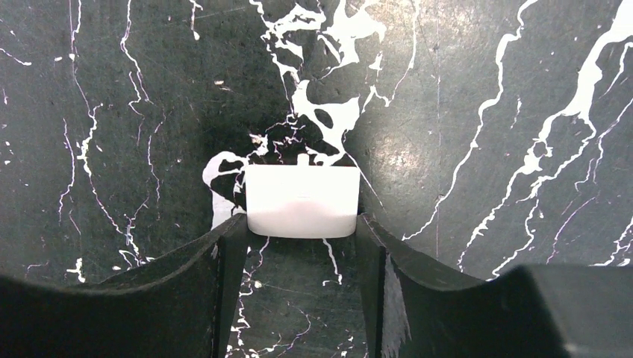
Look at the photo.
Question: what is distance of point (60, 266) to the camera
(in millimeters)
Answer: approx. 163 mm

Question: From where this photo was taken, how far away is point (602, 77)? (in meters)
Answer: approx. 0.126 m

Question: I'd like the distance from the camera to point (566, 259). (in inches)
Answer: approx. 6.5 in

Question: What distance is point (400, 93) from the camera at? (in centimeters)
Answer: approx. 12.8 cm

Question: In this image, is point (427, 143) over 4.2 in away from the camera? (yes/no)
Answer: yes

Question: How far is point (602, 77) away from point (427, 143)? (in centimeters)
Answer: approx. 7.1 cm

